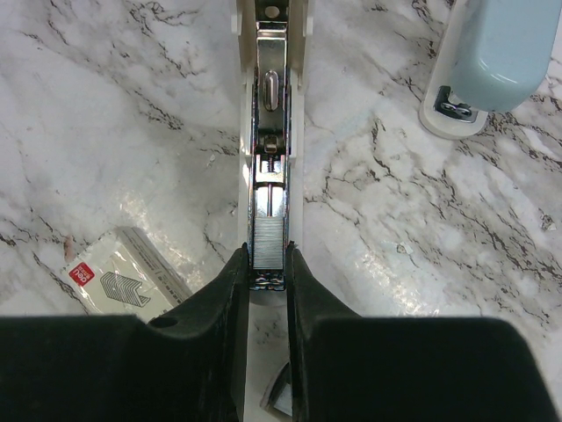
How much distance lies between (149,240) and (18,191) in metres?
0.073

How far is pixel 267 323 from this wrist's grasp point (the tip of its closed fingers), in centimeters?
3.5

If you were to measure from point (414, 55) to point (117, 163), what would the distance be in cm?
15.7

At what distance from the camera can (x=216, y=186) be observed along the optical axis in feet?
0.551

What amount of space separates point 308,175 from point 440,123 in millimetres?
65

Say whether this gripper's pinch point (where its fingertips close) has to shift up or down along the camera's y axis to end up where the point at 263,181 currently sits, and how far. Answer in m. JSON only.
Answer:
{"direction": "up", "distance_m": 0.032}

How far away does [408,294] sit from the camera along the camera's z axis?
0.528ft

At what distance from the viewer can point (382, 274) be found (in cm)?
16.2

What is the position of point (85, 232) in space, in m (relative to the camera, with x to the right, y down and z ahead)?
(-0.097, 0.010, 0.168)

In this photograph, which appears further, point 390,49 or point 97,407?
point 390,49

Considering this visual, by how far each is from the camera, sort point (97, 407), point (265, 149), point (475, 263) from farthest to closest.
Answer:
point (475, 263) > point (265, 149) > point (97, 407)

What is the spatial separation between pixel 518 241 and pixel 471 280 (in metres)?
0.029

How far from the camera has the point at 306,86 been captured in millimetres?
170

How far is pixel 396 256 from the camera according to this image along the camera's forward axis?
0.162m

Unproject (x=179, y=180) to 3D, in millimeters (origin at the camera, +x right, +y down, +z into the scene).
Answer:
(-51, -16, 169)

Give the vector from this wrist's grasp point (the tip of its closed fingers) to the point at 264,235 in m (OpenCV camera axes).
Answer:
(-0.001, -0.011, -0.012)

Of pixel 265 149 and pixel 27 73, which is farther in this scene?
pixel 27 73

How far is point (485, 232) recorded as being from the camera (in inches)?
6.37

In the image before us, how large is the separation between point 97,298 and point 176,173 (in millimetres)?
67

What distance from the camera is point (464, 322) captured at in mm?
34

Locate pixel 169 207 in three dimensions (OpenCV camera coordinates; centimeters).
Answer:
(-5.5, -0.2, 16.8)

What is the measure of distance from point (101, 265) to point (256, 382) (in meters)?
0.089

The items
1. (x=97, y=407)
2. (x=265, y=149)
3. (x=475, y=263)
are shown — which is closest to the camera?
(x=97, y=407)

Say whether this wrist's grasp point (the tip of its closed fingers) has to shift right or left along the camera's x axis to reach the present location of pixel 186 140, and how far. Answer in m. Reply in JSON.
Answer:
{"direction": "left", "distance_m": 0.042}

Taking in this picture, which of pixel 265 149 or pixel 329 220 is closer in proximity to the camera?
pixel 265 149

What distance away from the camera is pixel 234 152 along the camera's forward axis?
0.554ft

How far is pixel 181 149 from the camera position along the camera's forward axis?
170 millimetres
